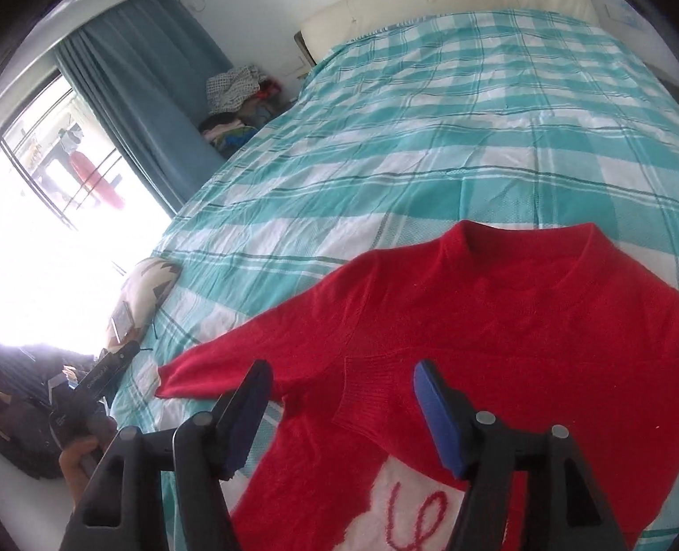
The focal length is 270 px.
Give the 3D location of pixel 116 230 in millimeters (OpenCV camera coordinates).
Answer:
(-2390, -537, 2174)

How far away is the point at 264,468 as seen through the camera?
0.694 ft

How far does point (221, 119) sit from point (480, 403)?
2.243 meters

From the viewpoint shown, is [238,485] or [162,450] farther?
[238,485]

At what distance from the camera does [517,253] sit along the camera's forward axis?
208mm

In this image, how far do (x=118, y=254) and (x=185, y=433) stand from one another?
3.173 meters

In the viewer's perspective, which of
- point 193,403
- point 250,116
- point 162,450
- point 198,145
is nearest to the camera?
point 162,450

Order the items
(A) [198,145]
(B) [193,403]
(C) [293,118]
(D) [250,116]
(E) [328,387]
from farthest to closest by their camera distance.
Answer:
1. (D) [250,116]
2. (A) [198,145]
3. (C) [293,118]
4. (B) [193,403]
5. (E) [328,387]

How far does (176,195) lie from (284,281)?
69.98 inches

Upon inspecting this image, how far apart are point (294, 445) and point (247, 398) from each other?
0.557 feet

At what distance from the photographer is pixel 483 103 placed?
0.451 meters

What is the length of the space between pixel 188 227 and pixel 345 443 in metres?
0.839

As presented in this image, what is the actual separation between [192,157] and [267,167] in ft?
4.176

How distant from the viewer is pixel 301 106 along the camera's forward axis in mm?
1161

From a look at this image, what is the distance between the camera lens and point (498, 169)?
281mm

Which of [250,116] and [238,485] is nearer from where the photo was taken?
[238,485]

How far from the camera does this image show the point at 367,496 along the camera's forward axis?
0.157 meters

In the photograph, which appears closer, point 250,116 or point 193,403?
point 193,403

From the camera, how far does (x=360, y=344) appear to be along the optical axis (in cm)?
24.1

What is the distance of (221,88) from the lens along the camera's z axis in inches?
66.55

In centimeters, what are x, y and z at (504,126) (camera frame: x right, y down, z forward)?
(28.3, -26.6, 35.8)

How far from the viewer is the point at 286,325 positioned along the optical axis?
0.305 m

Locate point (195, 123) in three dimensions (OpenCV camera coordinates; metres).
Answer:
(-1.123, -1.221, 1.684)
